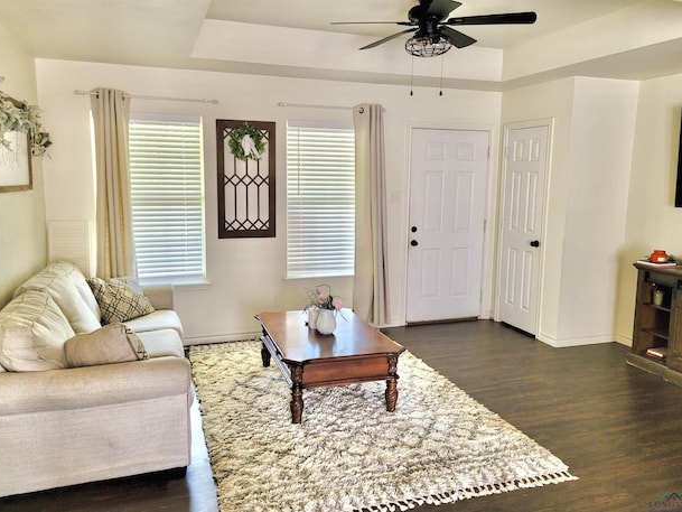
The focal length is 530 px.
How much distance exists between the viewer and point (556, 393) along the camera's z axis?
13.0ft

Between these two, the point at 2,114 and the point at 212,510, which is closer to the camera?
the point at 212,510

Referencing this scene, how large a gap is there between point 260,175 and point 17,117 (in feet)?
7.33

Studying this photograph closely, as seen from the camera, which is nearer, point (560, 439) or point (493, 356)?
point (560, 439)

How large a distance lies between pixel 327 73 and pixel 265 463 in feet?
11.1

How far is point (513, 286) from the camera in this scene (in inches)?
224

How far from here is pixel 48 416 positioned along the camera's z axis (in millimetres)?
2525

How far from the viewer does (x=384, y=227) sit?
5367mm

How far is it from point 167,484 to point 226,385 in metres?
1.26

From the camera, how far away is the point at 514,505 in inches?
102

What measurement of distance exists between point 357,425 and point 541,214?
120 inches

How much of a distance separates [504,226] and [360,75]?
229 cm

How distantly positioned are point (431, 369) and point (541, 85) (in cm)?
296

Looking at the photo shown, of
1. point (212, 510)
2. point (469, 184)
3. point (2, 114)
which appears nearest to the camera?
point (212, 510)

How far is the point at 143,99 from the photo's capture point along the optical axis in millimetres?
4635

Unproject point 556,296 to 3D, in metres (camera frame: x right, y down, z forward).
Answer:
(2.07, 0.39, 5.07)

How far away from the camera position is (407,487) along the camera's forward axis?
8.84 ft

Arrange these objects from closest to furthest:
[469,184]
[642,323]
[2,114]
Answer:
[2,114]
[642,323]
[469,184]

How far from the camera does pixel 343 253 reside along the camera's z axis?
5508 mm

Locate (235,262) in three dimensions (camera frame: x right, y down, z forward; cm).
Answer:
(-102, 6, 509)

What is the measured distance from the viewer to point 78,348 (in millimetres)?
2662

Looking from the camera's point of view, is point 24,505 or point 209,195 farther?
point 209,195

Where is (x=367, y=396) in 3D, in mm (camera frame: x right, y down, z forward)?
(194, 1009, 3807)
